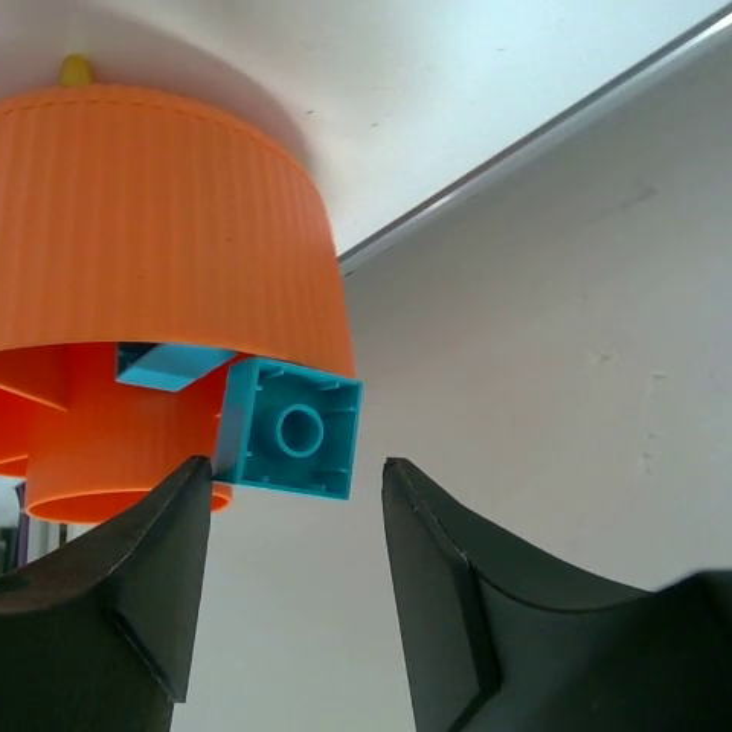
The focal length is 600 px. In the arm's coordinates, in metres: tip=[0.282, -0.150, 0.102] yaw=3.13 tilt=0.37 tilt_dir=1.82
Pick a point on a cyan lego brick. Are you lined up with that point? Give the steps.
Cyan lego brick: at (287, 433)
Where the gripper would land: (291, 413)
Offset right in the picture ≈ -0.001 m
Offset up in the picture ≈ -0.007 m
Picture right, in the arm's axes = (cos(yaw), sin(yaw)) = (cos(3.13), sin(3.13)) = (-1.000, 0.012)
Picture up, in the arm's axes = (-sin(yaw), cos(yaw)) = (-0.012, -1.000)
Move = offset right * picture right + offset up * picture up = -0.001 * (-1.000, 0.012) + (-0.007) * (-0.012, -1.000) = (0.001, 0.007) m
Goal = tip + move = (0.282, -0.150) + (0.001, 0.007) = (0.283, -0.143) m
Length of the move = sqrt(0.001^2 + 0.007^2) = 0.007 m
Lined up (within 0.02 m)? 0.007 < 0.02, so yes
